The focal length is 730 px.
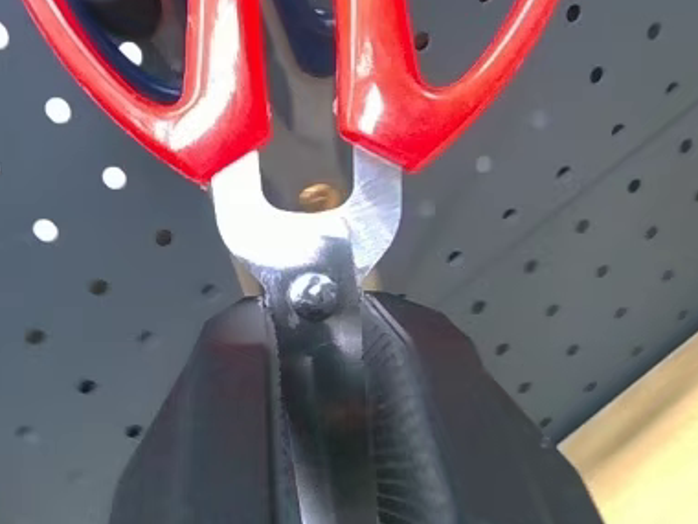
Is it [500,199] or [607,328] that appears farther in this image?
[607,328]

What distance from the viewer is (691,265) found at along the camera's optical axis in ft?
0.969

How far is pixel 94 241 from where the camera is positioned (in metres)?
0.190

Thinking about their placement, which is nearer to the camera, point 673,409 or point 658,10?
point 658,10

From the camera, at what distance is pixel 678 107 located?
0.259 m

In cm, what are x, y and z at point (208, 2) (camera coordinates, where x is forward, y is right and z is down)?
(8.9, -1.8, -3.3)

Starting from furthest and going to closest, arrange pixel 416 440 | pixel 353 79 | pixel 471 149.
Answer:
pixel 471 149 > pixel 353 79 > pixel 416 440

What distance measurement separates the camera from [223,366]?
0.075 metres

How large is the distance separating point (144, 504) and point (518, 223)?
20.7 cm

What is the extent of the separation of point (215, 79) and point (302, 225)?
2.2cm

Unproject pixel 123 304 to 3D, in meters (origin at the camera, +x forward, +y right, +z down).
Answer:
(0.202, -0.064, 0.012)

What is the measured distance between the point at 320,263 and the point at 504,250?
0.547 ft

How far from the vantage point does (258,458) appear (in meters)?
0.064

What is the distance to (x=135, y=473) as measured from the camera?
0.064 meters

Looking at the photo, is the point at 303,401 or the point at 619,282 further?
the point at 619,282

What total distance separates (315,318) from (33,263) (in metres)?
0.120

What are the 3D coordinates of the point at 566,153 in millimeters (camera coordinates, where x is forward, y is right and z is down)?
(246, 70, -35)

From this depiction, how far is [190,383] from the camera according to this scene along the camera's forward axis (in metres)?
0.073

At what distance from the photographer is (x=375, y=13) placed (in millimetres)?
91

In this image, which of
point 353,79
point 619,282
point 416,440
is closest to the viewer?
point 416,440

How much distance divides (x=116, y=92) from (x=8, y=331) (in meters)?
0.126

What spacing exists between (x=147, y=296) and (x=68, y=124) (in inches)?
2.18

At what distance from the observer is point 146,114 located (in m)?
0.092
